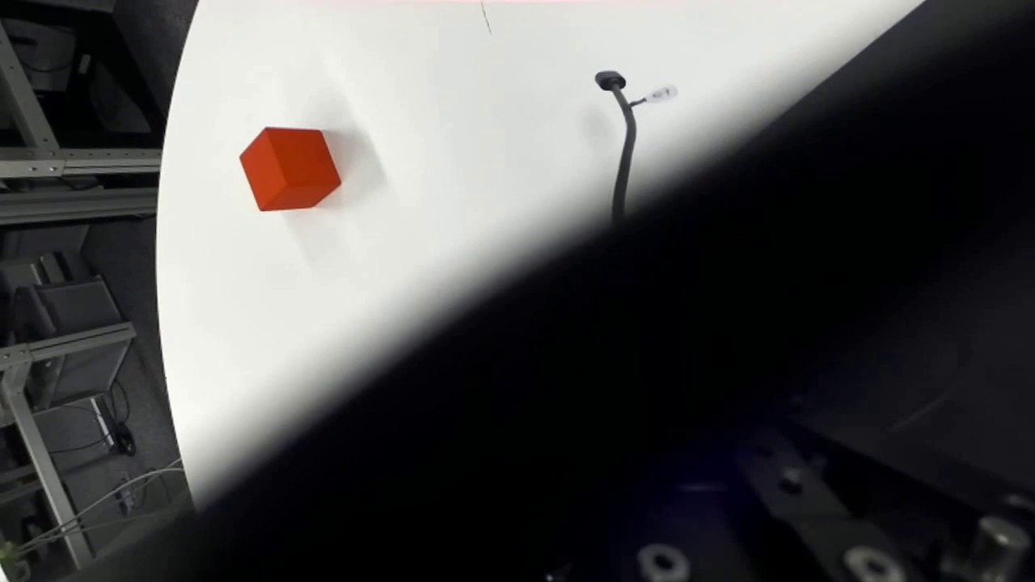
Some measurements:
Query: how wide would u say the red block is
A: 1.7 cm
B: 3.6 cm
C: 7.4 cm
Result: C
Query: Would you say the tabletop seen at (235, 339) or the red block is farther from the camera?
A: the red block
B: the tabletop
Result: B
